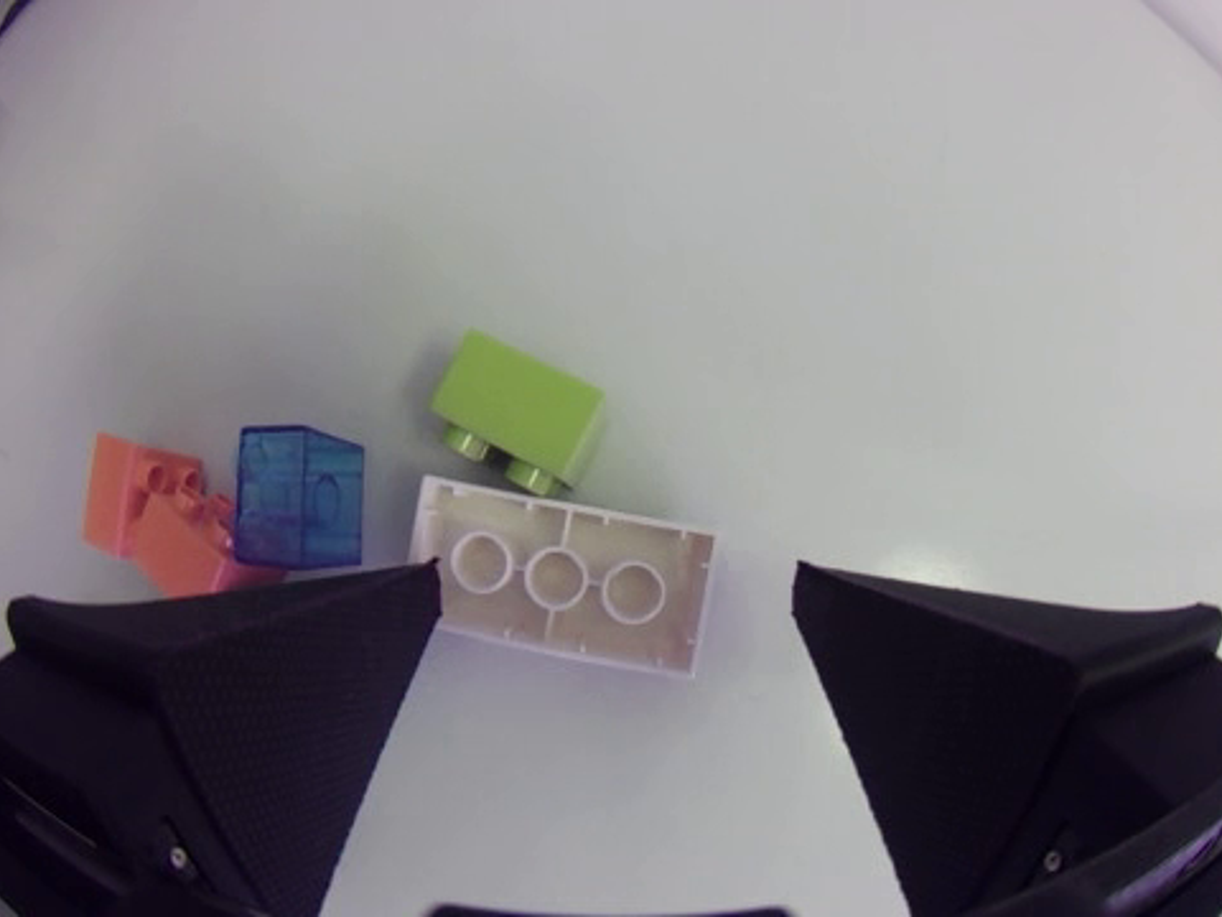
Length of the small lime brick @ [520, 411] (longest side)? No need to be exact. 3 cm.
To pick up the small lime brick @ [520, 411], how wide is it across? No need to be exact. 2 cm.
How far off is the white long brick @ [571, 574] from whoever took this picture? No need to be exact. 12 cm.
